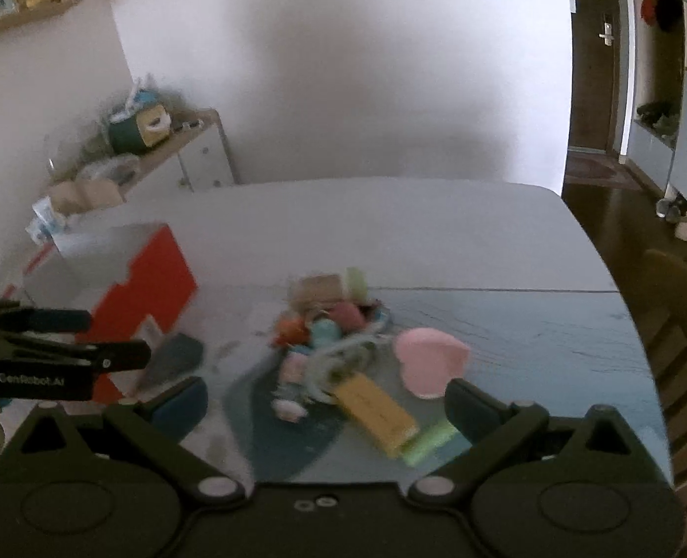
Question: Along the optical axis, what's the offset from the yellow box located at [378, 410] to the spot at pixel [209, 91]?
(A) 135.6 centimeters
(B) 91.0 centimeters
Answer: (B) 91.0 centimeters

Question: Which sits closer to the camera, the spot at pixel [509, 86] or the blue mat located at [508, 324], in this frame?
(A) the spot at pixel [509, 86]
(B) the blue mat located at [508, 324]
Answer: (B) the blue mat located at [508, 324]

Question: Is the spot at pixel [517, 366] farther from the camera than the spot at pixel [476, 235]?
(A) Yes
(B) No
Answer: (B) No

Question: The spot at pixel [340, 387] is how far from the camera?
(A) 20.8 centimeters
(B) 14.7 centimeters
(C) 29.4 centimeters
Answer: (C) 29.4 centimeters

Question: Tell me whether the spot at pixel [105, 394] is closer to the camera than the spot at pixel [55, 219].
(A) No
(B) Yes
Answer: (B) Yes

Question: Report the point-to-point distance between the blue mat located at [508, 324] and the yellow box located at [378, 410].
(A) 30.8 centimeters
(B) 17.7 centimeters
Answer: (B) 17.7 centimeters

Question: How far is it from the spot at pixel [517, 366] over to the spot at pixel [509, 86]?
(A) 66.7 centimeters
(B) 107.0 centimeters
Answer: (B) 107.0 centimeters

